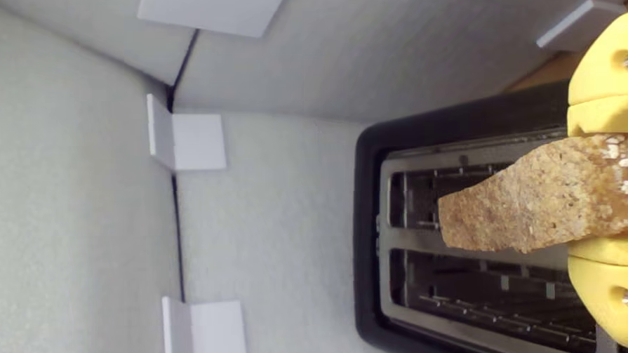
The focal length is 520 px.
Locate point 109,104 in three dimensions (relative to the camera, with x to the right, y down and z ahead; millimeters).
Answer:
(-208, -73, 525)

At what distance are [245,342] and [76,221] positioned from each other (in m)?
0.230

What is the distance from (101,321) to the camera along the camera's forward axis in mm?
405

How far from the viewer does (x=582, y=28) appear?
629 mm

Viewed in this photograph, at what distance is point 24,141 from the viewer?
407mm

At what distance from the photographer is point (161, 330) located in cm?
47.9

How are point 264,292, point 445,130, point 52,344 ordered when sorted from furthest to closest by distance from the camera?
point 264,292
point 445,130
point 52,344

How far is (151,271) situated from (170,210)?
0.096 m

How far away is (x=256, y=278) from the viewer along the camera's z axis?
1.979ft

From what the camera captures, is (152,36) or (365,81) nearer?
(152,36)

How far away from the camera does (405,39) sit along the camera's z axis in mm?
621

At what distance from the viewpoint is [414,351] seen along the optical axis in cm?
49.0

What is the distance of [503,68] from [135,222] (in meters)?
0.509

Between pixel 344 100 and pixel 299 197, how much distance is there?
154 mm

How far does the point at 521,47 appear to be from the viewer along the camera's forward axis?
2.194ft

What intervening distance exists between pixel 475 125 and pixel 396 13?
19.7 centimetres

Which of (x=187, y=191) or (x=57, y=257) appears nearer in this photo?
(x=57, y=257)

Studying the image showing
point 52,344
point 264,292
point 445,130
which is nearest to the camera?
point 52,344

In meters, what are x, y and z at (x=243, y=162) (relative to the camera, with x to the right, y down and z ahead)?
(-0.091, -0.018, 0.670)

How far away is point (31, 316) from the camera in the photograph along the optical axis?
351mm

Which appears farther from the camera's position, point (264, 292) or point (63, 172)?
point (264, 292)

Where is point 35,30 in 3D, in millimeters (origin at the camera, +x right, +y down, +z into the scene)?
(-250, -131, 464)

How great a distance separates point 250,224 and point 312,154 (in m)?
0.146
